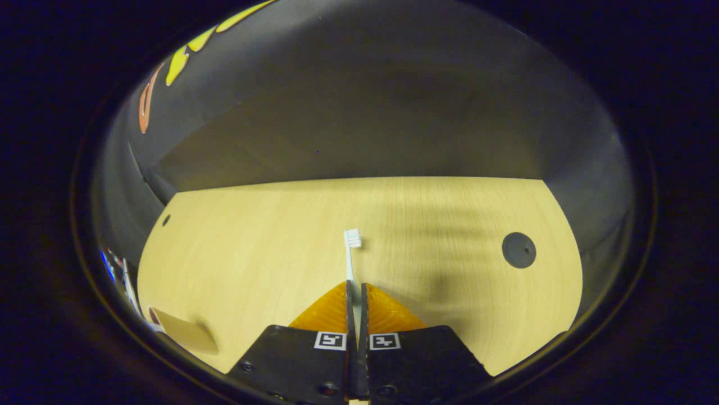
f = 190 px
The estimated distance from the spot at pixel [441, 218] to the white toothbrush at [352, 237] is 10.3 cm.
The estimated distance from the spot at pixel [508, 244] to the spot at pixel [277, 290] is 26.3 cm.
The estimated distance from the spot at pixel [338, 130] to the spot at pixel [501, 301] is 27.4 cm.
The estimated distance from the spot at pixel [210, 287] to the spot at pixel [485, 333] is 33.7 cm.
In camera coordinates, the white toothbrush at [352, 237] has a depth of 18.3 cm.
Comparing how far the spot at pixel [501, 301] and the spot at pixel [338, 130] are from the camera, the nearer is the spot at pixel [501, 301].
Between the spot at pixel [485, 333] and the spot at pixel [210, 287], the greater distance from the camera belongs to the spot at pixel [210, 287].
